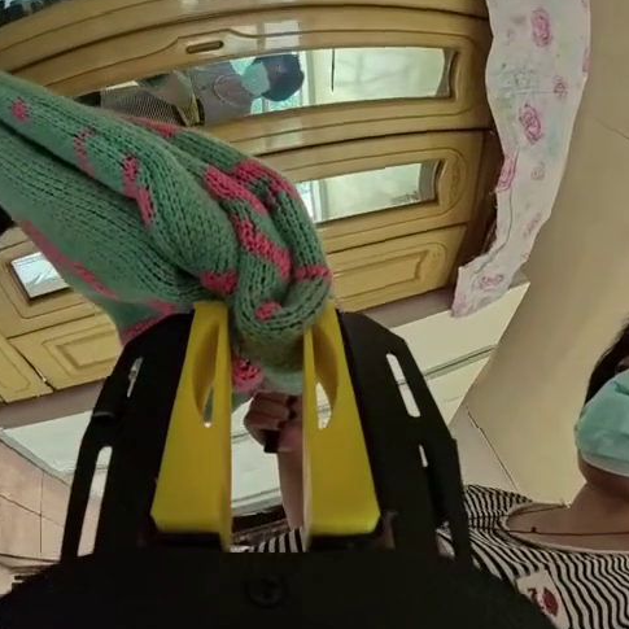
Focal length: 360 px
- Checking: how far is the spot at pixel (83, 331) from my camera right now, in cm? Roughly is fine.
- 123cm
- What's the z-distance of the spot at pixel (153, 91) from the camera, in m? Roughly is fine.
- 0.78m
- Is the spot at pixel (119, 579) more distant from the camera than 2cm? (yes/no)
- yes
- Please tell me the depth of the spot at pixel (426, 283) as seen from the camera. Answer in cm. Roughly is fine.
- 180cm
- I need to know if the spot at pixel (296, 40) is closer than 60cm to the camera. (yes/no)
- no
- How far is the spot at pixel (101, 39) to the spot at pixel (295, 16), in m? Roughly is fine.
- 0.50m
